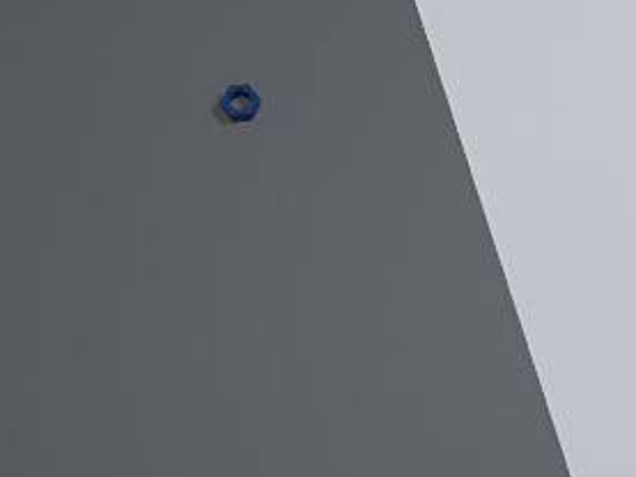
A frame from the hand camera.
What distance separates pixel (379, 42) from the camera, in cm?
28.2 cm
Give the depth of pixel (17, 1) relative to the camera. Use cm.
28.5 cm
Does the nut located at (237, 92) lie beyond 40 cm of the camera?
no
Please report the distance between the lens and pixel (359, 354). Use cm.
25.5 cm
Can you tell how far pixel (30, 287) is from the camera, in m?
0.260 m
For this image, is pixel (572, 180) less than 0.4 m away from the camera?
yes
